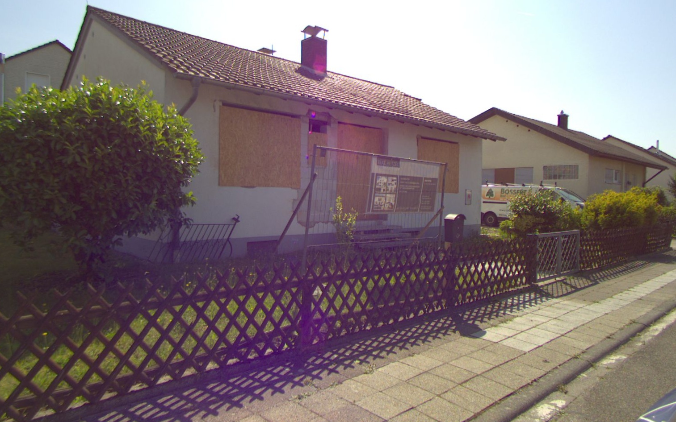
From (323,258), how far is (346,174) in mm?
3738

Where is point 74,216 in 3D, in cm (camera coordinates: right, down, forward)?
(-284, 6, 456)

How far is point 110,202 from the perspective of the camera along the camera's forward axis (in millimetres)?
4815

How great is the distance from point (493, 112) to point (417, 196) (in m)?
21.4

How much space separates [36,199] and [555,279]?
8.18m

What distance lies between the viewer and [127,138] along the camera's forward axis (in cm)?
506

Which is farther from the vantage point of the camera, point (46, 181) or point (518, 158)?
point (518, 158)

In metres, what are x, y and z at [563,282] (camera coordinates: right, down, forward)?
(3.87, 1.19, 8.08)

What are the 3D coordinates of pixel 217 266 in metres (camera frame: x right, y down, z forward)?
(-1.96, 0.87, 7.09)

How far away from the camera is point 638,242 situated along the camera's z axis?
1238 cm

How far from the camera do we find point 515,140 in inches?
1053

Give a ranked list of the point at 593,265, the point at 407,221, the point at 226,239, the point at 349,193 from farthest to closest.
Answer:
the point at 407,221, the point at 349,193, the point at 593,265, the point at 226,239

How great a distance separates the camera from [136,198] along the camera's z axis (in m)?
5.09

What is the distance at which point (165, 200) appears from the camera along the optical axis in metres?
5.68

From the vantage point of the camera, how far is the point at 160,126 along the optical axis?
5789 mm

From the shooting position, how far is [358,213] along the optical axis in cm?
733

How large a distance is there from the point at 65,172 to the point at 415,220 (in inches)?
405

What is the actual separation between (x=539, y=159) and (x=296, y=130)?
781 inches

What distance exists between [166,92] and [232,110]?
1413 mm

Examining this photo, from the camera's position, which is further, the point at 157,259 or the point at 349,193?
the point at 349,193

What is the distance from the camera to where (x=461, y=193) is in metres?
15.2

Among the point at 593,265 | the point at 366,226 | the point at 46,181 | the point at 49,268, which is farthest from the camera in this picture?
the point at 366,226

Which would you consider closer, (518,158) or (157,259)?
(157,259)
